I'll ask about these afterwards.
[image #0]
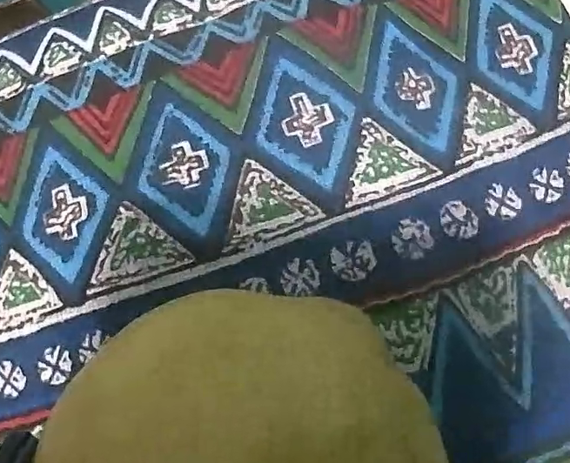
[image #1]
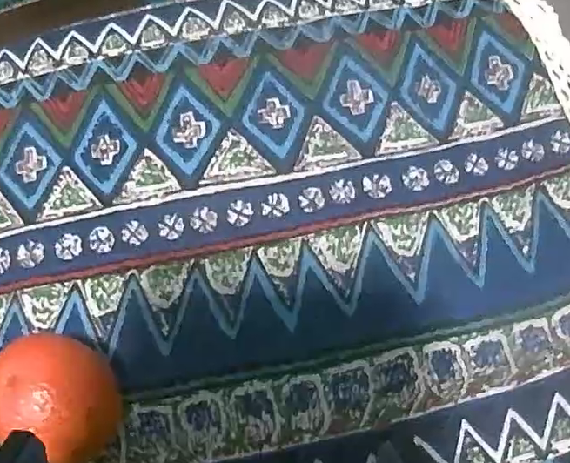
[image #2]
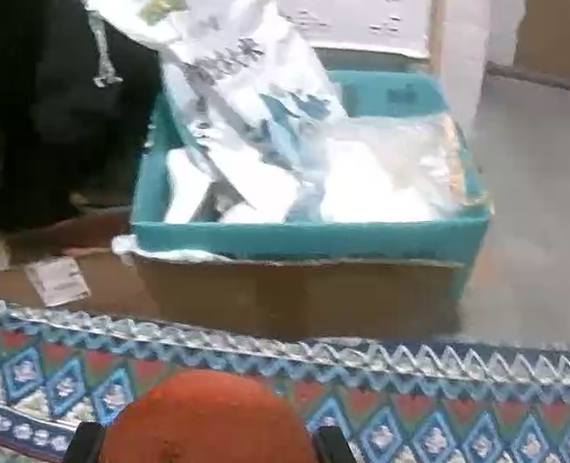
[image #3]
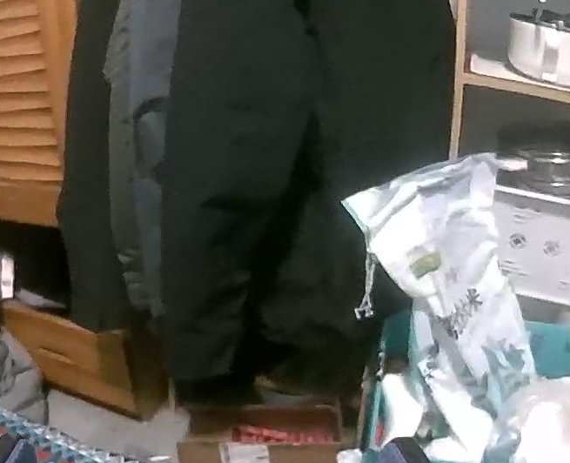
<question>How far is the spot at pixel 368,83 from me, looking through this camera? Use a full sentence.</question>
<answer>The estimated depth of the spot at pixel 368,83 from the camera is 627mm.</answer>
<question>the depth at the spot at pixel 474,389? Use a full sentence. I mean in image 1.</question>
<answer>Looking through the camera, the spot at pixel 474,389 is about 179mm away.</answer>
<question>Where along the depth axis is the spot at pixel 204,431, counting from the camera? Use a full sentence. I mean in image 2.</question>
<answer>As far as I can tell, the spot at pixel 204,431 is 92mm from the camera.</answer>
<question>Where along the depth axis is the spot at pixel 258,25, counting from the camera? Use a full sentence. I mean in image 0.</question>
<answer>The spot at pixel 258,25 sits 156mm from the camera.</answer>
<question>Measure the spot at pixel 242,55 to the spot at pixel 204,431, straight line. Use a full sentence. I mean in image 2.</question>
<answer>Taking depth into account, the spot at pixel 242,55 and the spot at pixel 204,431 are 539mm apart.</answer>
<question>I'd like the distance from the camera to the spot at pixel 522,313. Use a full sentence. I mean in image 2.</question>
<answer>The z-distance from the camera to the spot at pixel 522,313 is 879mm.</answer>
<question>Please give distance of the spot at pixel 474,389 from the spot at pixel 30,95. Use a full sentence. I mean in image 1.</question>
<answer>Going straight from the spot at pixel 474,389 to the spot at pixel 30,95 covers 223mm.</answer>
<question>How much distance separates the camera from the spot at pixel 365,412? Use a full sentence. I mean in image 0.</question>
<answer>The spot at pixel 365,412 lies at roughly 76mm from the camera.</answer>
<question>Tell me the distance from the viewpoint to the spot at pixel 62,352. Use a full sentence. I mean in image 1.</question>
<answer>The camera sees the spot at pixel 62,352 at a depth of 153mm.</answer>
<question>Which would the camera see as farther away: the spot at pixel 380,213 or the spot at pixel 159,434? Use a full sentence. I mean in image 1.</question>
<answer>Seen from the camera, of the spot at pixel 380,213 and the spot at pixel 159,434 the further one is the spot at pixel 380,213.</answer>
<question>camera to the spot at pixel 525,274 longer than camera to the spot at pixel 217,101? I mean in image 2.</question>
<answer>Yes.</answer>
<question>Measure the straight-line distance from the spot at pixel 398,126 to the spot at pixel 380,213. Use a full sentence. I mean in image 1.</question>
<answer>The real-world distance between the spot at pixel 398,126 and the spot at pixel 380,213 is approximately 43mm.</answer>
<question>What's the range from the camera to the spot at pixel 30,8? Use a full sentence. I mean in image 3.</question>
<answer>The distance between the lens and the spot at pixel 30,8 is 694mm.</answer>
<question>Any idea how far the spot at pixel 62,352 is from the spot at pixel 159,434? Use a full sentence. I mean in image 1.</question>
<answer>A straight line from the spot at pixel 62,352 to the spot at pixel 159,434 would be 49mm long.</answer>
